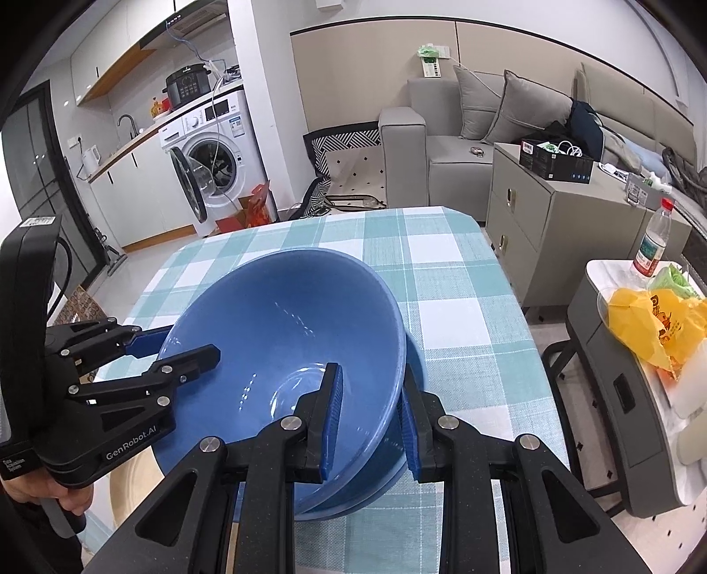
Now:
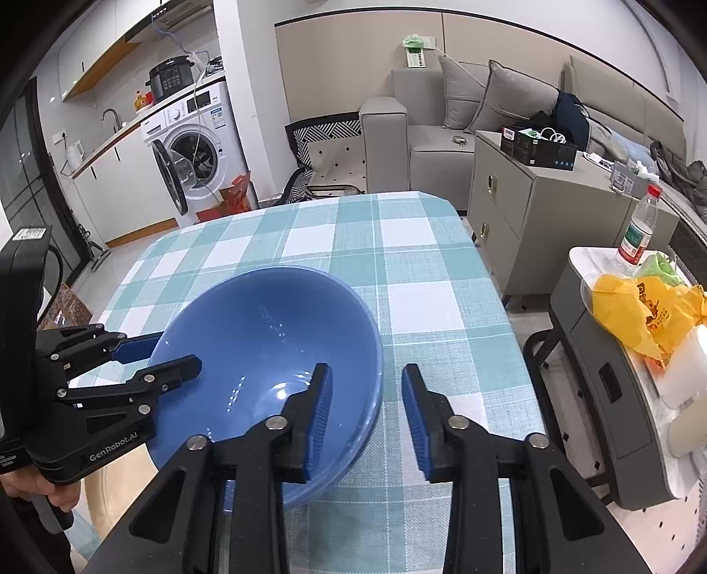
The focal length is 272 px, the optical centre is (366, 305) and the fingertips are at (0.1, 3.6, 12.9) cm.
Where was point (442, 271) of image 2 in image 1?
[469, 288]
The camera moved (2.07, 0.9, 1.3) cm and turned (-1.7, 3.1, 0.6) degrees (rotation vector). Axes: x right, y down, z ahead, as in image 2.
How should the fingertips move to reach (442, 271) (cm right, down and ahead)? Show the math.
Same point in image 1: (469, 288)
Lens distortion: too large to triangulate
Estimated depth ≈ 33.4 cm
Right of the camera ≈ 9.6 cm
Down from the camera ≈ -4.3 cm
From the fingertips = (right, down, depth) − fingertips = (9.6, -4.3, 33.4) − (0.1, 3.6, 12.9) = (9.5, -7.9, 20.5) cm
Between the fingers? no
